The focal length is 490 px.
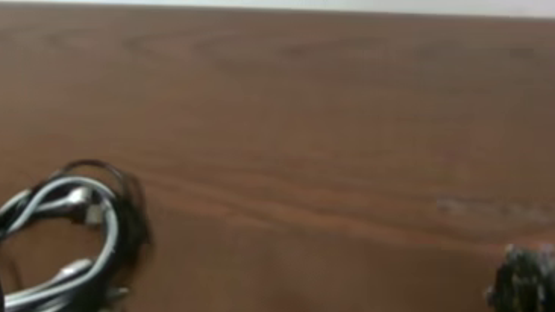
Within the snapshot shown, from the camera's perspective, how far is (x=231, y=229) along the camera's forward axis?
34.2 cm

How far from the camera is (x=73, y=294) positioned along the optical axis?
281 millimetres

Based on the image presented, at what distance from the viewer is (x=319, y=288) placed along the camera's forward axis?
11.94 inches

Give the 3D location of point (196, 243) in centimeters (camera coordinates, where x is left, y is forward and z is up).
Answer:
(5.5, 33.4, -5.9)

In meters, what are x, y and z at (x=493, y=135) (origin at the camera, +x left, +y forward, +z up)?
(-0.169, 0.401, 0.017)

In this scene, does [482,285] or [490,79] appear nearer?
[482,285]

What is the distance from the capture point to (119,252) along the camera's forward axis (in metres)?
0.31

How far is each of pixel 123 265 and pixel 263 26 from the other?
1.138 feet

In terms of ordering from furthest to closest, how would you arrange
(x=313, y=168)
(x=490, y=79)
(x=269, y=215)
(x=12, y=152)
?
1. (x=490, y=79)
2. (x=12, y=152)
3. (x=313, y=168)
4. (x=269, y=215)

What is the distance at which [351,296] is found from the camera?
0.30 m

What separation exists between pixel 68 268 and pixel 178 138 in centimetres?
15.4

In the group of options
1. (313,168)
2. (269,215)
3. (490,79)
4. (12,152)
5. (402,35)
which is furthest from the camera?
(402,35)

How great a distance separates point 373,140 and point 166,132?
0.18 metres

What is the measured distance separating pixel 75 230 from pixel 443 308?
0.25 meters

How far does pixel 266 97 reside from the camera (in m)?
0.46

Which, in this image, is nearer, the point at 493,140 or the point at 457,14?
the point at 493,140

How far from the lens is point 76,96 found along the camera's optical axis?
1.587 ft

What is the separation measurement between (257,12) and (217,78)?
0.493ft

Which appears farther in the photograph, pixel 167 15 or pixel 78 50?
pixel 167 15

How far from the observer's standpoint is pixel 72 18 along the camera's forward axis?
62.9 centimetres

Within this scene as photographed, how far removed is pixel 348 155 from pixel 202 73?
0.627 feet

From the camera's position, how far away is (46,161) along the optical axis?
16.10 inches

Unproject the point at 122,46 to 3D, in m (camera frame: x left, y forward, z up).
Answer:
(0.182, 0.558, 0.129)
